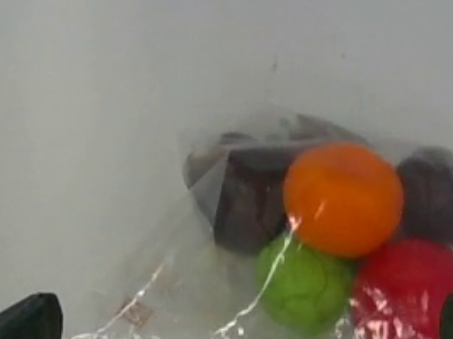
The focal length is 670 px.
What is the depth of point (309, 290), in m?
0.426
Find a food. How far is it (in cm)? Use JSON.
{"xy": [341, 191], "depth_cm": 39.8}
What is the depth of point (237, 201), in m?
0.450
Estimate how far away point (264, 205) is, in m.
0.443
